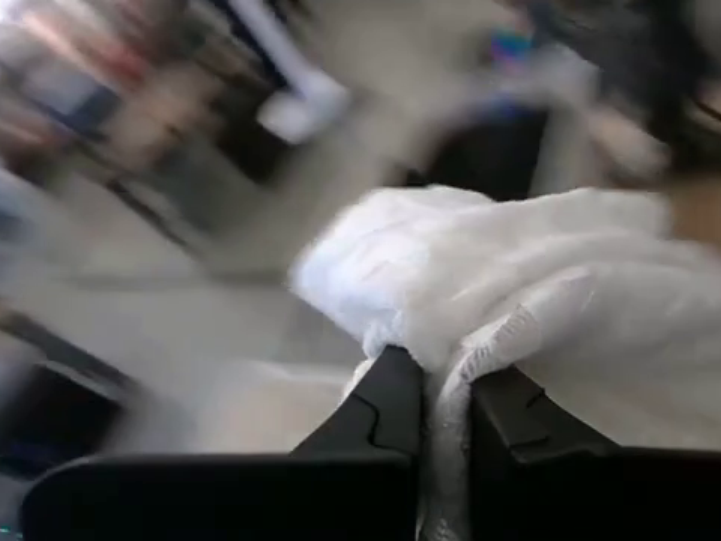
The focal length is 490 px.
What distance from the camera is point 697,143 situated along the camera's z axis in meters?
0.639

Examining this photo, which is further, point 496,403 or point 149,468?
point 496,403

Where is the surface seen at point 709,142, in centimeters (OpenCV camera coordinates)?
(47.3, -17.4, 62.9)

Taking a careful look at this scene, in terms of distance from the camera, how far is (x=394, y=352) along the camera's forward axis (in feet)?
0.303

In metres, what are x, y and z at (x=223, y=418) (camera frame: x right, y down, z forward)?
(-0.149, 0.161, 0.536)

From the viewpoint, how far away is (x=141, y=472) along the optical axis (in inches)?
1.34

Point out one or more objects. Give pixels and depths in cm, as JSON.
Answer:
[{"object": "white garment", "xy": [481, 353], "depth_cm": 8.6}]

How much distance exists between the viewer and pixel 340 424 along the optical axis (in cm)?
6.5

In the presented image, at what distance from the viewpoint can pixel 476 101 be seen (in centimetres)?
71.1

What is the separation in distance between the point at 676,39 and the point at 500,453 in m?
0.649

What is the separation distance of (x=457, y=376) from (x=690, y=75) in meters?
0.654

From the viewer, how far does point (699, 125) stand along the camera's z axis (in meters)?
0.655

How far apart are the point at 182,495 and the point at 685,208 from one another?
0.736 meters

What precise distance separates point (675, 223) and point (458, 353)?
2.156ft

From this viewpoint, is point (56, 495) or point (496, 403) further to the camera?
point (496, 403)

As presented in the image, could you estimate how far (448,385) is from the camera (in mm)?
82

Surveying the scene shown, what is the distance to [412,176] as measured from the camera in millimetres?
685

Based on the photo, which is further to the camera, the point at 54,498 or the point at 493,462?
the point at 493,462
